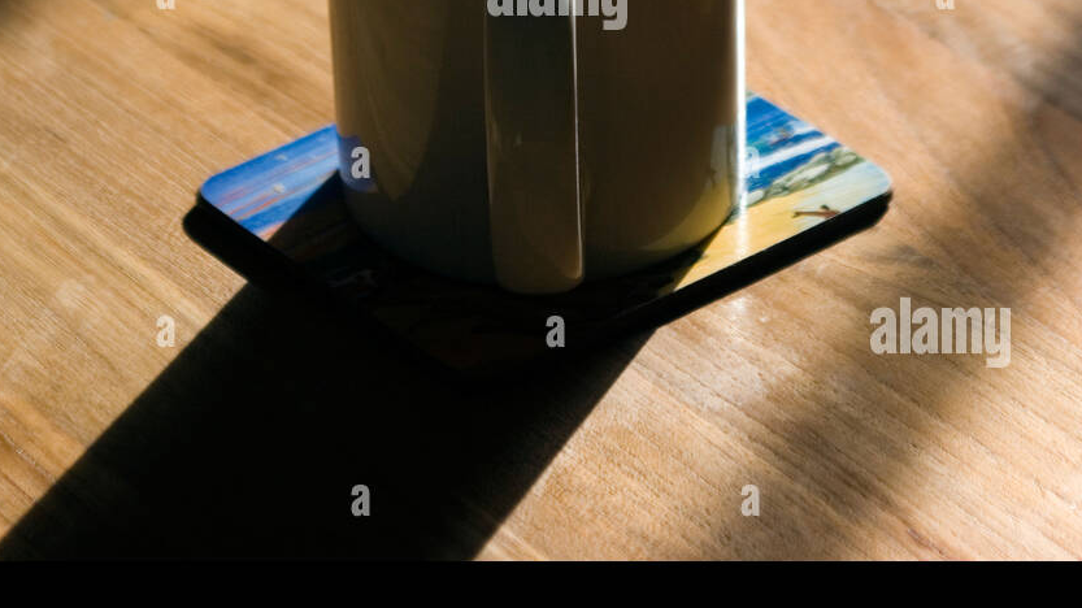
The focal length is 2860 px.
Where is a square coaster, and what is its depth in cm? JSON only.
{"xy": [508, 322], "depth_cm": 54.3}
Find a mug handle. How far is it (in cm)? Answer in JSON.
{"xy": [533, 130], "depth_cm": 50.8}
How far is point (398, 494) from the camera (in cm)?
51.9
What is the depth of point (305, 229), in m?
0.57
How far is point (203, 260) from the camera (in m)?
0.57
